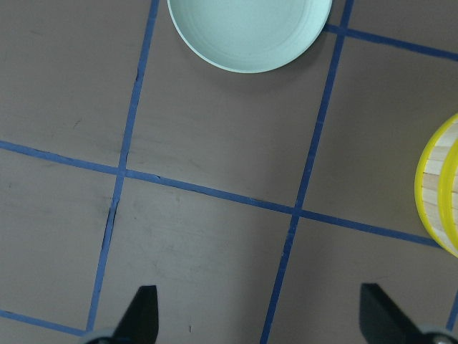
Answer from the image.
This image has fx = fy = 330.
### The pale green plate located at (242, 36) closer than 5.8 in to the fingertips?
nope

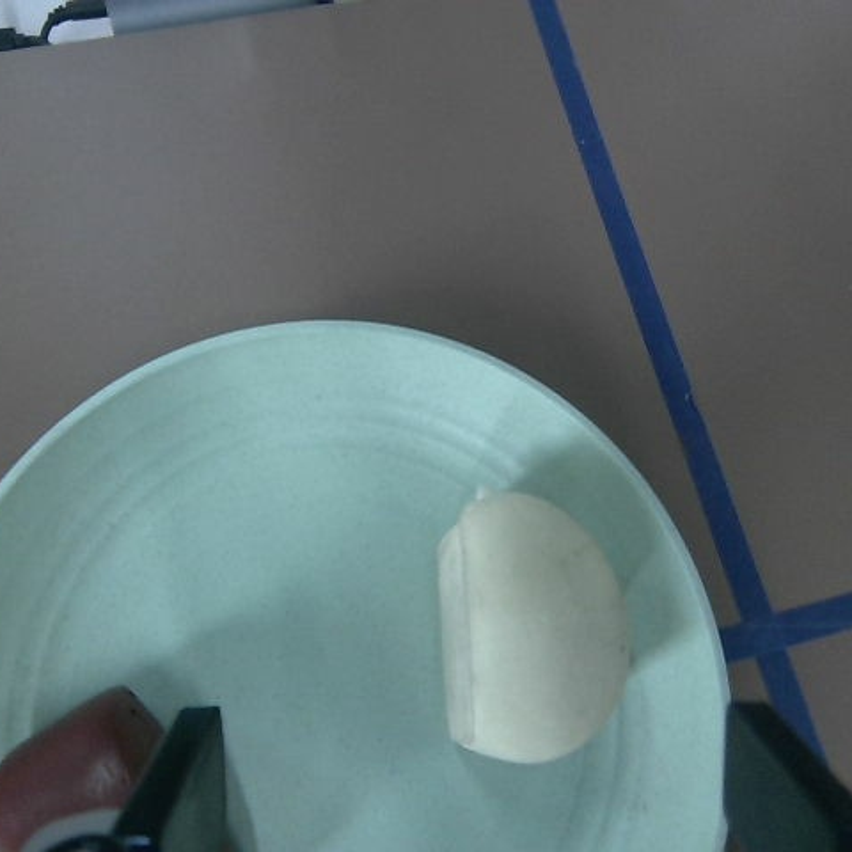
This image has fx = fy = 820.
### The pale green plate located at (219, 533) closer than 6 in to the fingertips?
yep

